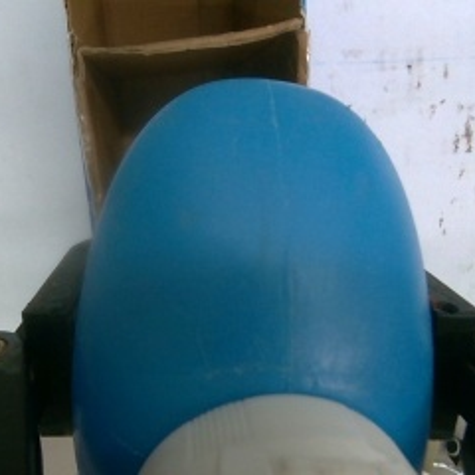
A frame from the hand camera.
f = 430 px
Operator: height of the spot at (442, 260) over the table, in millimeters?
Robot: 0
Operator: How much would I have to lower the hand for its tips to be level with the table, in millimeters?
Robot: 266
